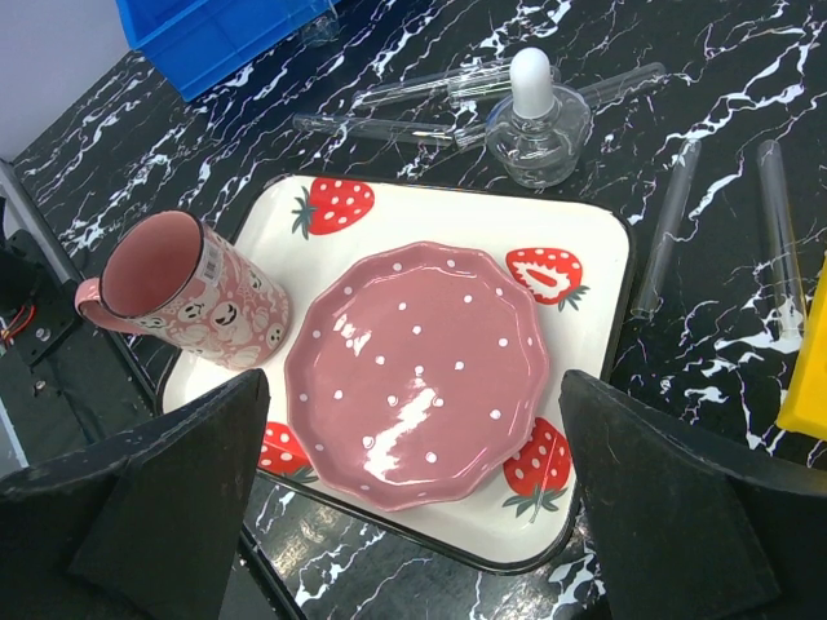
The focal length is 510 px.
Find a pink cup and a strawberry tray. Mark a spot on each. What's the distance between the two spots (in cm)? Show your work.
Pink cup: at (173, 283), depth ≈ 33.0 cm
Strawberry tray: at (308, 226), depth ≈ 47.1 cm
Difference across the image ≈ 8.5 cm
Depth difference = 47.1 - 33.0 = 14.1 cm
Total distance = sqrt(difference across the image^2 + depth difference^2) = sqrt(8.5^2 + 14.1^2) = 16.5 cm
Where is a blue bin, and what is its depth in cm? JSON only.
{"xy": [197, 41], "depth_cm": 56.6}
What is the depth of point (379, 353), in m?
0.384
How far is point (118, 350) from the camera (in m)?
0.487
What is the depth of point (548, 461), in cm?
32.3
